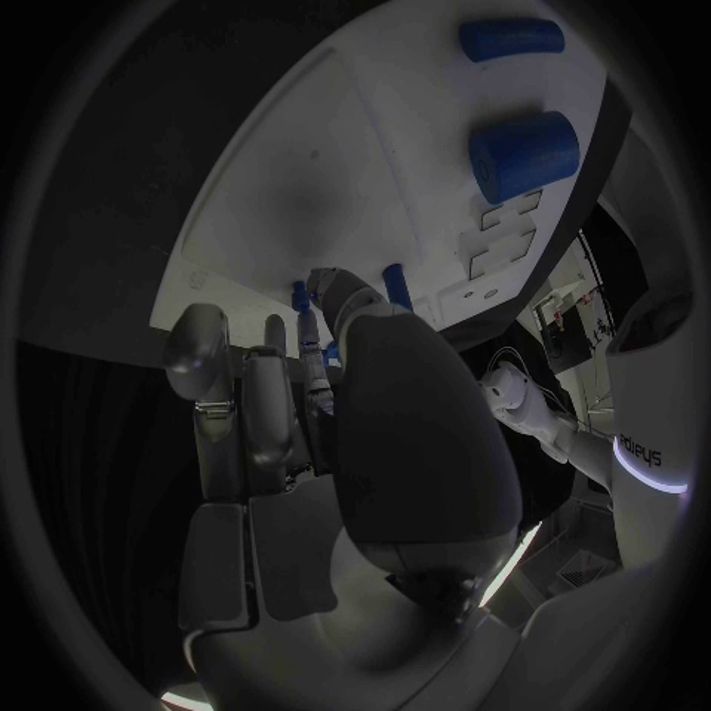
### Is the surface at (245,187) out past 10 cm from the camera? Answer yes or no.
no

### farther from camera: the surface at (295,135) or the surface at (498,316)?
the surface at (498,316)

### Depth estimate for the surface at (510,270), please. Report lengths in centimetres. Roughly is fine.
19 cm

